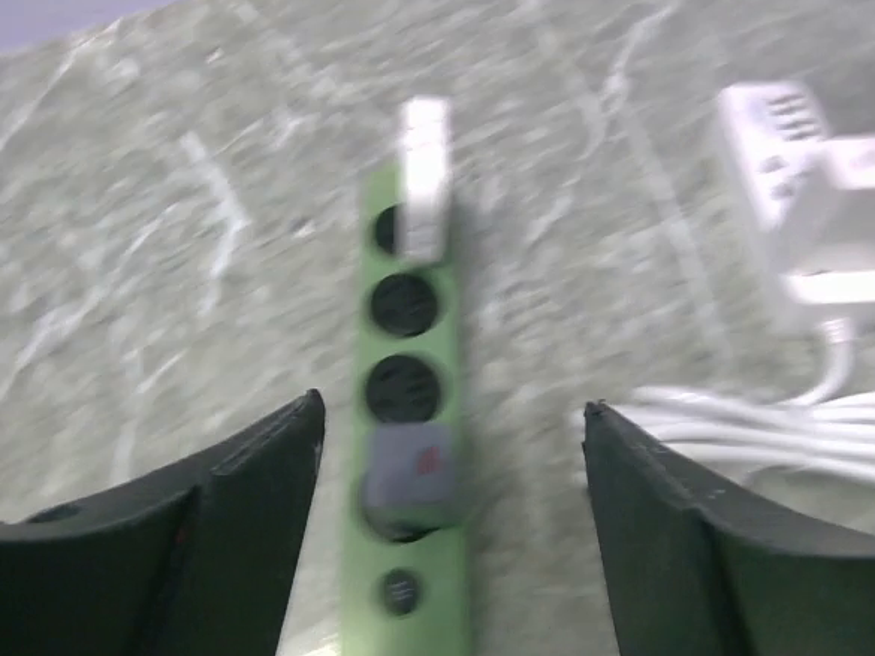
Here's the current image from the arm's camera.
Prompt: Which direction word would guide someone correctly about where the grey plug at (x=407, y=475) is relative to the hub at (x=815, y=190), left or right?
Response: Left.

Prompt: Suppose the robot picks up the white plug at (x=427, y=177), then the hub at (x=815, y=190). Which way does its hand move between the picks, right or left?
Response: Right.

